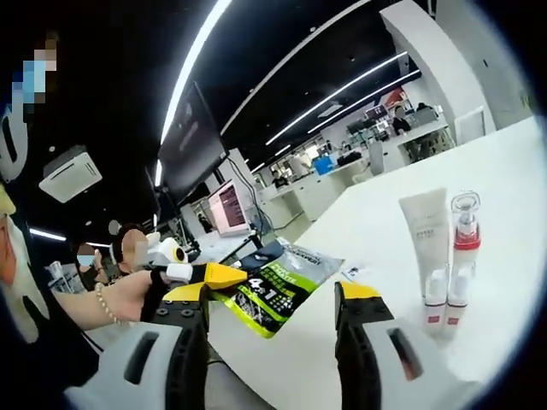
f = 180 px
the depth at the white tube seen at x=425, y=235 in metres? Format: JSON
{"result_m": 0.15}

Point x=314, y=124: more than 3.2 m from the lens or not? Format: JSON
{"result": true}

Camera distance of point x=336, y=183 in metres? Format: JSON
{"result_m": 2.73}

